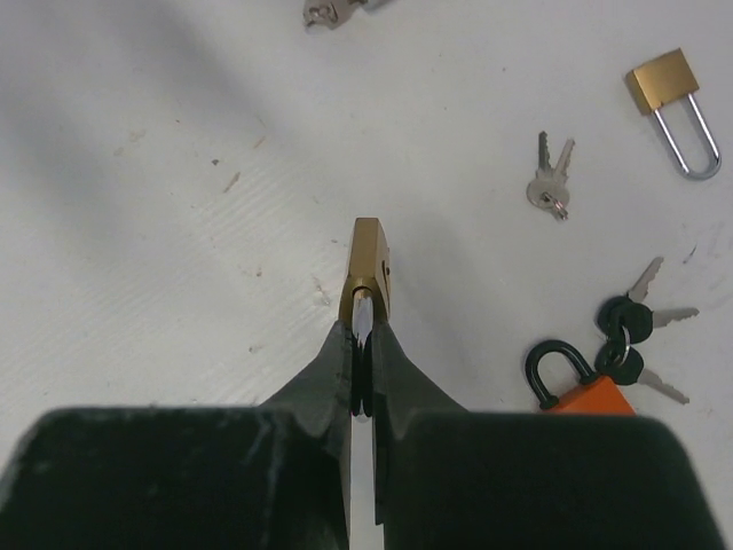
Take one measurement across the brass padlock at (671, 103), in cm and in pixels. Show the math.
Actual span ≈ 7.3 cm
Endpoints: (650, 60), (708, 176)
Span in the image = sqrt((708 - 650)^2 + (176 - 60)^2) = 130 px
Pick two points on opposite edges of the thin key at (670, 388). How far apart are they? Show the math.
Actual span ≈ 2.9 cm
Endpoints: (641, 374), (689, 398)
Span in the image = sqrt((689 - 641)^2 + (398 - 374)^2) = 54 px
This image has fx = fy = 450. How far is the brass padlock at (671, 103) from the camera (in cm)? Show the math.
Distance from the camera = focal length * actual span / span in the image = 450 * 7.3 / 130 = 25.3 cm
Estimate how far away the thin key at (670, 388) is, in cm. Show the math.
Distance from the camera = focal length * actual span / span in the image = 450 * 2.9 / 54 = 24.2 cm
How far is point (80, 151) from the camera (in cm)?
26.8
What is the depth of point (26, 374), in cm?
25.9
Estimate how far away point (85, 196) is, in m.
0.266
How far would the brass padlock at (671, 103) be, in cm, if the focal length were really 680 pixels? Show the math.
Distance from the camera = focal length * actual span / span in the image = 680 * 7.3 / 130 = 38.2 cm
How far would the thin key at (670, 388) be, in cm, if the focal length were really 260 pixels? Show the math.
Distance from the camera = focal length * actual span / span in the image = 260 * 2.9 / 54 = 14.0 cm
